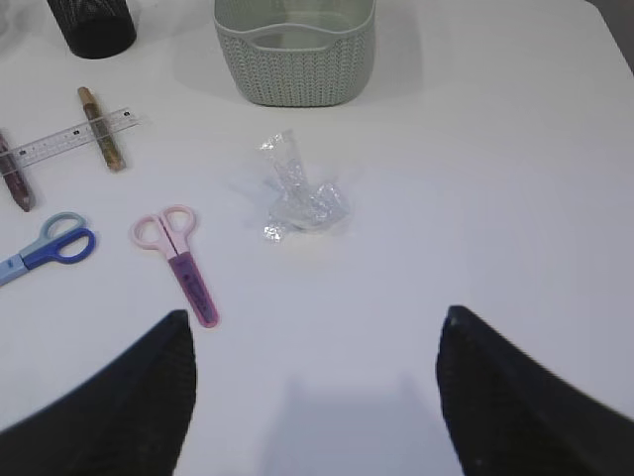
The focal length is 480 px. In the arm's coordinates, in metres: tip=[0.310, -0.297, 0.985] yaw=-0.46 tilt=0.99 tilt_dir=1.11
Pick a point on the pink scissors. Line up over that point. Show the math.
Pink scissors: pixel (177, 260)
Where the gripper would land: (312, 449)
Gap right in the image ≈ -0.105 m
Gap up in the image ≈ 0.141 m
Image right, in the arm's axes = (cos(yaw), sin(yaw)) = (cos(-0.46), sin(-0.46)) = (0.896, -0.444)
Image up, in the arm's axes = (-sin(yaw), cos(yaw)) = (0.444, 0.896)
Move = gap right × image right + gap up × image up = -0.105 × (0.896, -0.444) + 0.141 × (0.444, 0.896) = (-0.031, 0.173) m
Target = tip + move = (0.310, -0.297) + (-0.031, 0.173) = (0.279, -0.124) m
Distance to move = √((-0.031)² + 0.173²) = 0.176 m
Lined up already (within 0.02 m)? 0.176 ≥ 0.02, so no
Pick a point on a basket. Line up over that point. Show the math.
Basket: pixel (295, 56)
Where the gripper would land: (312, 449)
Gap right in the image ≈ -0.010 m
Gap up in the image ≈ 0.316 m
Image right, in the arm's axes = (cos(yaw), sin(yaw)) = (cos(-0.46), sin(-0.46)) = (0.896, -0.444)
Image up, in the arm's axes = (-sin(yaw), cos(yaw)) = (0.444, 0.896)
Move = gap right × image right + gap up × image up = -0.010 × (0.896, -0.444) + 0.316 × (0.444, 0.896) = (0.131, 0.288) m
Target = tip + move = (0.310, -0.297) + (0.131, 0.288) = (0.441, -0.009) m
Distance to move = √(0.131² + 0.288²) = 0.316 m
Lined up already (within 0.02 m)? 0.316 ≥ 0.02, so no
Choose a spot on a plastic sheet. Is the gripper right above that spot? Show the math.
Plastic sheet: pixel (297, 194)
Where the gripper would land: (312, 449)
Gap right in the image ≈ -0.010 m
Gap up in the image ≈ 0.208 m
Image right, in the arm's axes = (cos(yaw), sin(yaw)) = (cos(-0.46), sin(-0.46)) = (0.896, -0.444)
Image up, in the arm's axes = (-sin(yaw), cos(yaw)) = (0.444, 0.896)
Move = gap right × image right + gap up × image up = -0.010 × (0.896, -0.444) + 0.208 × (0.444, 0.896) = (0.083, 0.191) m
Target = tip + move = (0.310, -0.297) + (0.083, 0.191) = (0.393, -0.106) m
Distance to move = √(0.083² + 0.191²) = 0.208 m
Lined up (within 0.02 m)? 0.208 ≥ 0.02, so no
